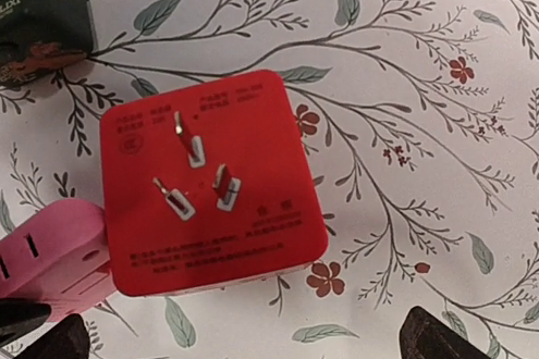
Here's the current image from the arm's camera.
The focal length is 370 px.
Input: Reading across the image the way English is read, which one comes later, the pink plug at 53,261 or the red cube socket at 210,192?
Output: The red cube socket.
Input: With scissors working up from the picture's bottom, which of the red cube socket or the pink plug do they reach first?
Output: The pink plug.
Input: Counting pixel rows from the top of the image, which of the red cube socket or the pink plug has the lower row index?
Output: The red cube socket.
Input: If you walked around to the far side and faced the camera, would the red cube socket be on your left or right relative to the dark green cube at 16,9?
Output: Left.
